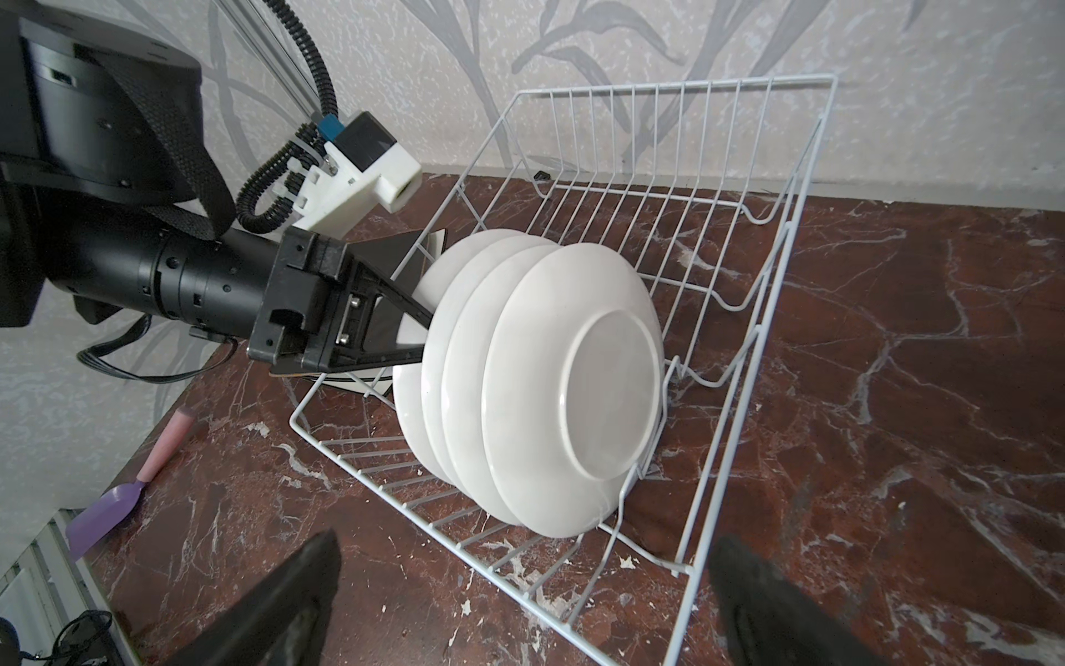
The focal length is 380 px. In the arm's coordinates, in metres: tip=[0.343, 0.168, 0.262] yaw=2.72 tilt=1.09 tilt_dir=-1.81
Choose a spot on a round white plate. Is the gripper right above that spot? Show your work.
Round white plate: pixel (571, 387)
Spot straight below the gripper: (621, 584)
Offset right in the picture ≈ -0.001 m
Offset up in the picture ≈ 0.094 m
Picture right, in the arm's axes = (cos(yaw), sin(yaw)) = (cos(2.72), sin(2.72)) = (-0.912, 0.409)
Picture up, in the arm's axes = (-sin(yaw), cos(yaw)) = (-0.409, -0.912)
Move = offset right * picture right + offset up * picture up = -0.001 * (-0.912, 0.409) + 0.094 * (-0.409, -0.912) = (-0.038, -0.086) m
Goal = tip + move = (0.343, 0.168) + (-0.038, -0.086) = (0.305, 0.082) m
Distance to move = sqrt((-0.038)^2 + (-0.086)^2) = 0.094 m
Lined up (within 0.02 m)? 0.094 >= 0.02, so no
